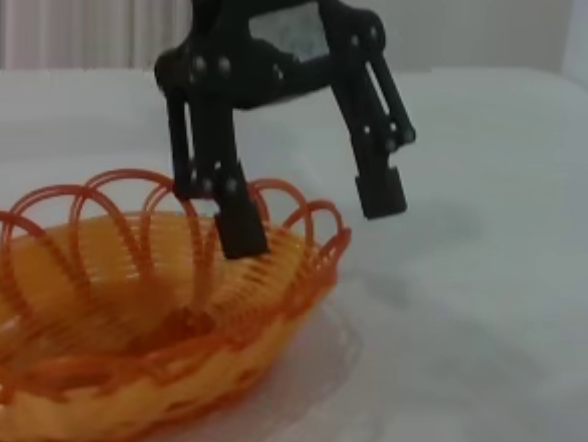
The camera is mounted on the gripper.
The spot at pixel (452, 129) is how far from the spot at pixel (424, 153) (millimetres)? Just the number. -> 64
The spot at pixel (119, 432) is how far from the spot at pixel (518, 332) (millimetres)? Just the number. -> 195
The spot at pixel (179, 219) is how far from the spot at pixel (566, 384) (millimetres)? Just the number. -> 171
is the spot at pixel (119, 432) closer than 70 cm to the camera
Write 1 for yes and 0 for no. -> 1
